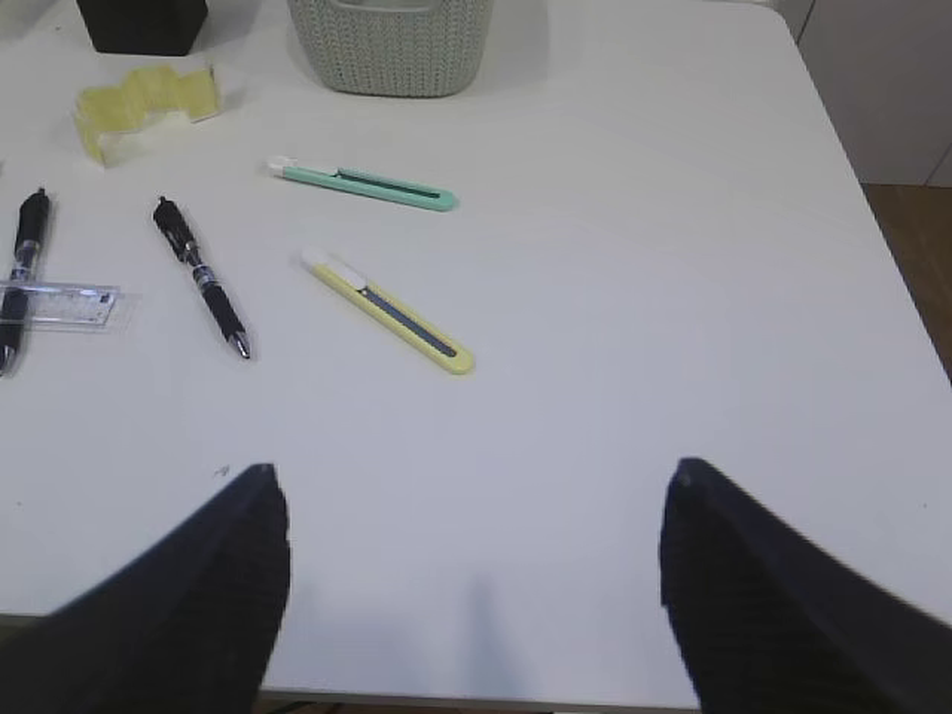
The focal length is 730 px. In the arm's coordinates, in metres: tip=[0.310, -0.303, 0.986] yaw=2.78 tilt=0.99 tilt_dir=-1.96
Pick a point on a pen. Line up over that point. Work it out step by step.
Pen: at (170, 222)
Where the gripper would land: (442, 672)
Error right in the picture ~ -0.170 m
Error up in the picture ~ 0.260 m
Picture right, in the arm's axes = (cos(yaw), sin(yaw)) = (cos(2.78), sin(2.78)) = (-0.935, 0.354)
Picture up, in the arm's axes = (-sin(yaw), cos(yaw)) = (-0.354, -0.935)
Move = error right * picture right + error up * picture up = -0.170 * (-0.935, 0.354) + 0.260 * (-0.354, -0.935) = (0.067, -0.303) m
New position = tip + move = (0.310, -0.303) + (0.067, -0.303) = (0.377, -0.606) m
Distance to move = sqrt(0.067**2 + (-0.303)**2) = 0.310 m
Lined up before the move (within 0.02 m)? 0.310 >= 0.02, so no
